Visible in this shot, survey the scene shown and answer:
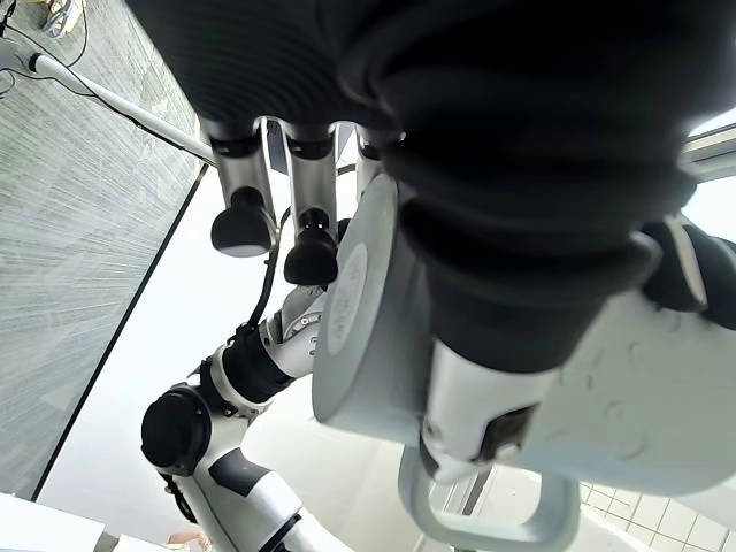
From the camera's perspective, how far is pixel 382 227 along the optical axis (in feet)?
0.31

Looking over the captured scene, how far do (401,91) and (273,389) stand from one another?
30.8cm

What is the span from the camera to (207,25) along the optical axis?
0.06 metres

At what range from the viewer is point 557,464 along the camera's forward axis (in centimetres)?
10.5

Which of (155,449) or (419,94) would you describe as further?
(155,449)

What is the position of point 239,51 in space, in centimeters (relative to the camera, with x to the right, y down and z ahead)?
(-2.6, -4.6, 6.7)

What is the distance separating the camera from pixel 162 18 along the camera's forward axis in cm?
6.1

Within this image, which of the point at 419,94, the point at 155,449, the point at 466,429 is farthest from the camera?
the point at 155,449

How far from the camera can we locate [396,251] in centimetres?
8.2

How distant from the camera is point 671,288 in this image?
0.289ft

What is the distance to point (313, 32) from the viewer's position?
0.193ft

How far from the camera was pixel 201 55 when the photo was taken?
6.9 centimetres

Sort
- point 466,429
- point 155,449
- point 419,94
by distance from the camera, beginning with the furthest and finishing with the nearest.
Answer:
point 155,449 > point 466,429 > point 419,94

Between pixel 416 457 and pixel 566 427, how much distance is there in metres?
0.06

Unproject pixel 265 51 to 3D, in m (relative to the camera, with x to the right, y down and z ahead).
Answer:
(-0.021, -0.046, 0.066)

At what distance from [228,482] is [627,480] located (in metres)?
0.34

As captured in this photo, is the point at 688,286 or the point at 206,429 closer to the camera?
the point at 688,286

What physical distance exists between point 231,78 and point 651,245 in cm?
8.8

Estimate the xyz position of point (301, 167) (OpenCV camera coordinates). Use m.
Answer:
(-0.031, -0.053, 0.147)

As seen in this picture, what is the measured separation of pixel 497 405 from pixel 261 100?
88 mm

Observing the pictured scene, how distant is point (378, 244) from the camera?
0.09 metres

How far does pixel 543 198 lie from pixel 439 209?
16 mm

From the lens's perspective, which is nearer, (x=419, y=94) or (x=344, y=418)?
(x=419, y=94)
